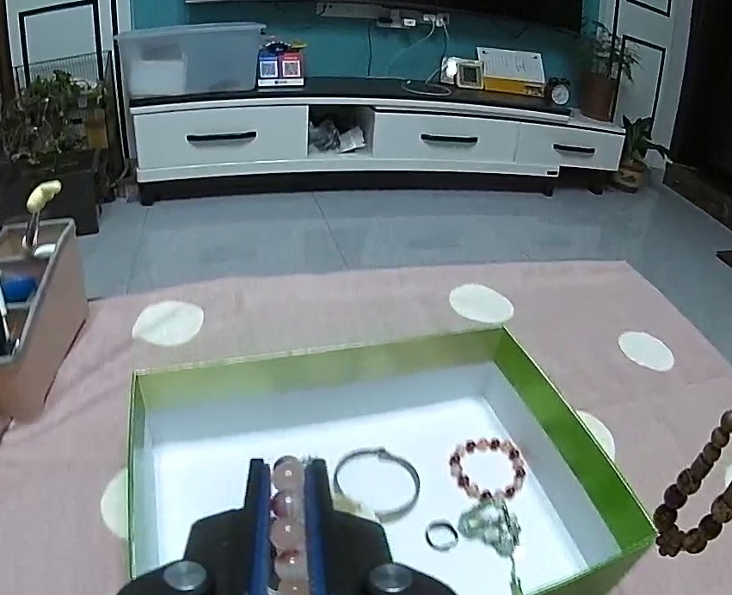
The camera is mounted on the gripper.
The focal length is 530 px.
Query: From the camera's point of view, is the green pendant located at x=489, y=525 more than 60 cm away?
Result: no
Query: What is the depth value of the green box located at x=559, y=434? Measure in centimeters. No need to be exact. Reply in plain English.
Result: About 34 cm.
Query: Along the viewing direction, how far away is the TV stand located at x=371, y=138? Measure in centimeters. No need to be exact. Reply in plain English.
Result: I'd say 189 cm.
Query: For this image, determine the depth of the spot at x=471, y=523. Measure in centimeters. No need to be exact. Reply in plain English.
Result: Maybe 33 cm.
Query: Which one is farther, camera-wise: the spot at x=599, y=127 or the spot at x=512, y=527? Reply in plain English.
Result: The farther one is the spot at x=599, y=127.
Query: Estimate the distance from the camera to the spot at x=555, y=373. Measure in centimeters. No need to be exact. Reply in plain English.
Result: About 48 cm.
